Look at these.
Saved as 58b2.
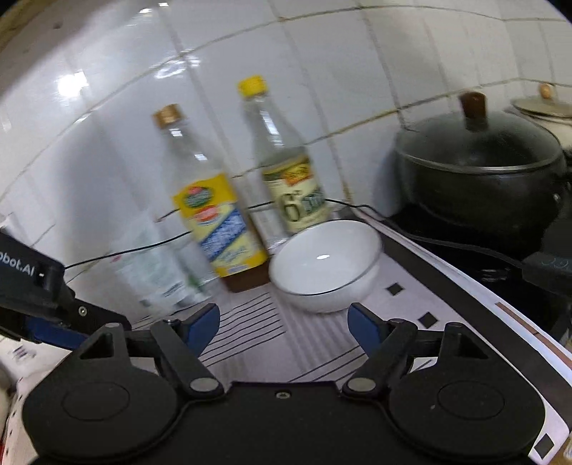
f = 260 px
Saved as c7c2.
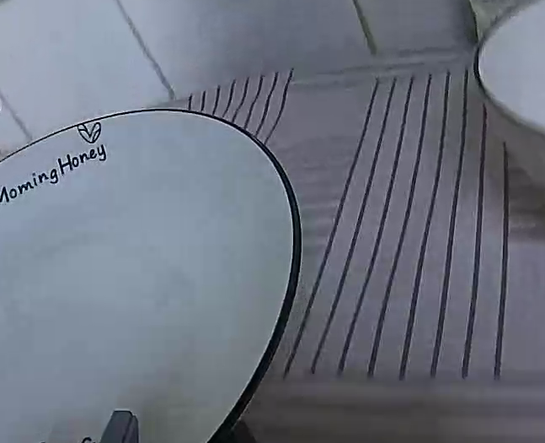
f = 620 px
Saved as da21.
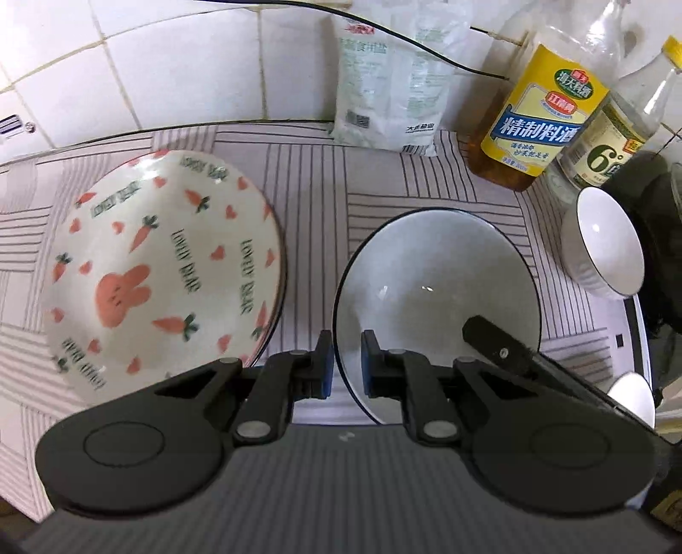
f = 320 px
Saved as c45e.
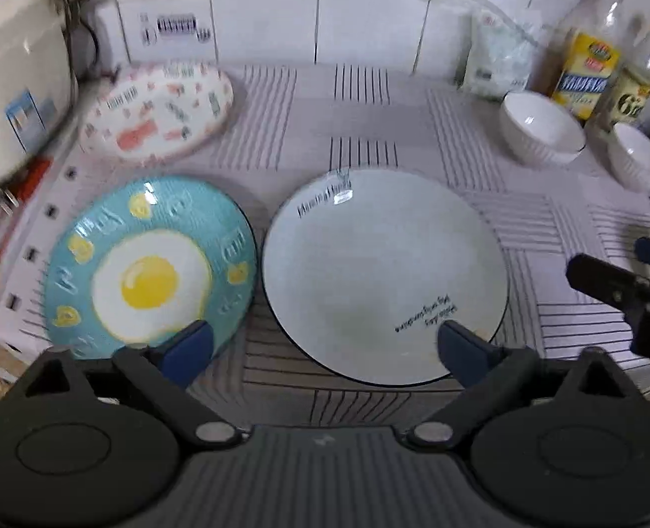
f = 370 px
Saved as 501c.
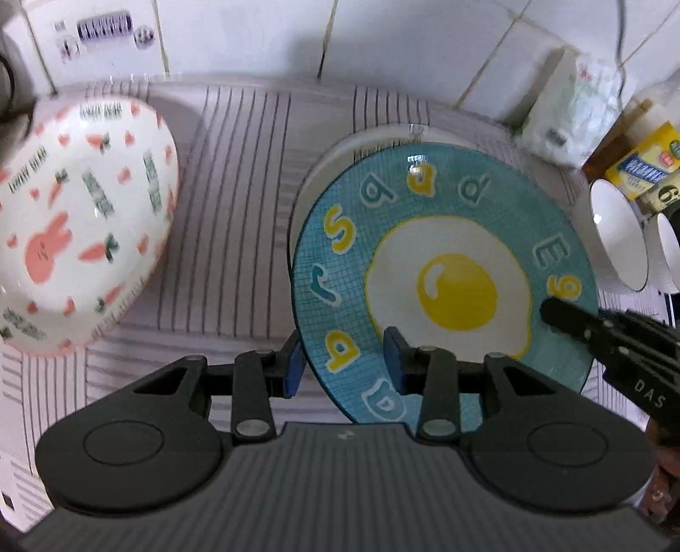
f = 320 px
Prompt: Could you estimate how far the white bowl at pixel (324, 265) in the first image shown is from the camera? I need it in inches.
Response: 11.4

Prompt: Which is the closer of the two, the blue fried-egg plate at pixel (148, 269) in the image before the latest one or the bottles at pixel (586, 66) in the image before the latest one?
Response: blue fried-egg plate

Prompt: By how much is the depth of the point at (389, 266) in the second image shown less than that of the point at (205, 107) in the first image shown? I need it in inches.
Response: 4.1

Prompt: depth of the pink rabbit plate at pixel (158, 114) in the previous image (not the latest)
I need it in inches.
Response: 16.4

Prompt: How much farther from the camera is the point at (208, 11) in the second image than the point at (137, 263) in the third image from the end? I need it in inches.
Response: 7.4

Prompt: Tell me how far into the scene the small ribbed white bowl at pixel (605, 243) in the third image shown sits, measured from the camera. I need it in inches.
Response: 10.5

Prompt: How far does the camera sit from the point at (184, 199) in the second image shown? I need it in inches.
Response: 7.8

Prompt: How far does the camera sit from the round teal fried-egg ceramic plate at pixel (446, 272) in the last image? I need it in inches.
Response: 7.3

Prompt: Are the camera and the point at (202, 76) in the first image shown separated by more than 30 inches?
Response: nope

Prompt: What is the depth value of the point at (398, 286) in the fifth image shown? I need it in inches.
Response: 6.9

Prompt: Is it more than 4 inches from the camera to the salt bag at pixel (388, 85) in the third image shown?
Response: yep

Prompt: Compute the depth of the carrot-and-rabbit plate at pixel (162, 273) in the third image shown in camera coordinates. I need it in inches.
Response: 8.2

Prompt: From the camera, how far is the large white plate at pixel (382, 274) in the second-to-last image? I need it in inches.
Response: 12.8

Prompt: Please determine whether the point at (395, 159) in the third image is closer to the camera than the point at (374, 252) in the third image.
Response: nope

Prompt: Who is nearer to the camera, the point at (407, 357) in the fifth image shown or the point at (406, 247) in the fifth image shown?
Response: point at (407, 357) in the fifth image shown

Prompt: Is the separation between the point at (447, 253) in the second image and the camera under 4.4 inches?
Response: nope

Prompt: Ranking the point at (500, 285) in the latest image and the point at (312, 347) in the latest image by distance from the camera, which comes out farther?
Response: point at (500, 285) in the latest image

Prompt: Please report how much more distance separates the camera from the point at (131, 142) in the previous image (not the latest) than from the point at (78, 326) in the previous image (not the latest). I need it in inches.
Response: 4.9

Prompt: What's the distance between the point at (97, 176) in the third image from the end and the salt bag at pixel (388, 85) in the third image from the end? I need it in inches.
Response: 12.1

